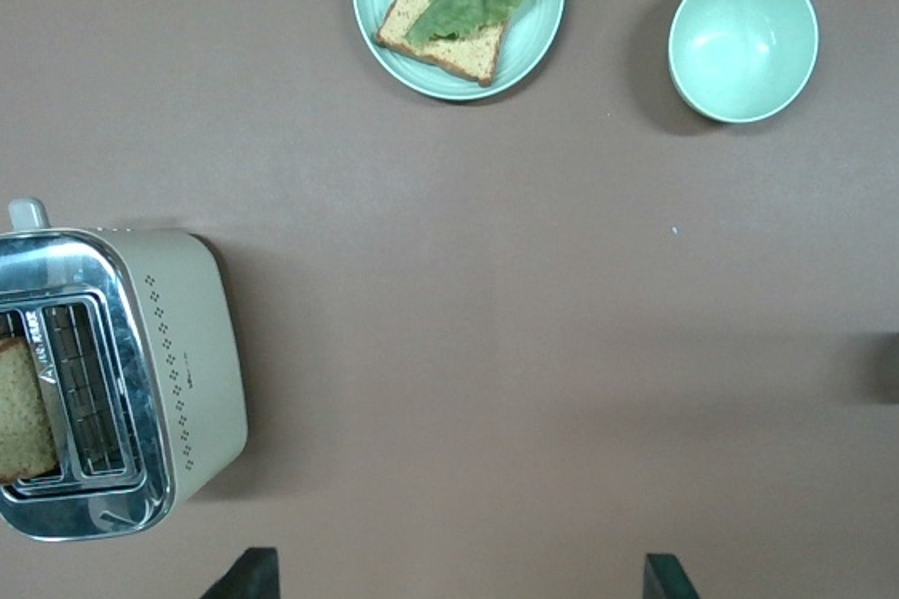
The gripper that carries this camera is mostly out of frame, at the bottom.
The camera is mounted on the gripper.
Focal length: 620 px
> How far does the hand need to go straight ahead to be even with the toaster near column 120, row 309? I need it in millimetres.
About 315 mm.
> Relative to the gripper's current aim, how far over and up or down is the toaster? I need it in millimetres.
282 mm left, then 68 mm up.
